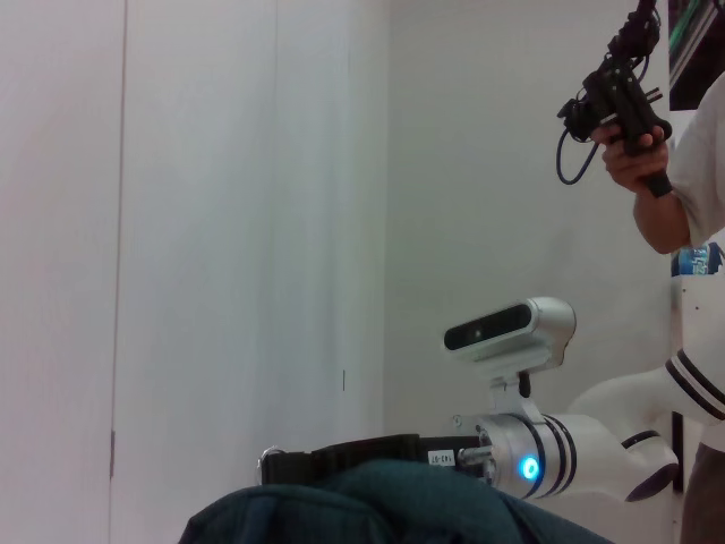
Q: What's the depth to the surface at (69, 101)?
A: I'd estimate 0.593 m.
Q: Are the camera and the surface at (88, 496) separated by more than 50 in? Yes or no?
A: no
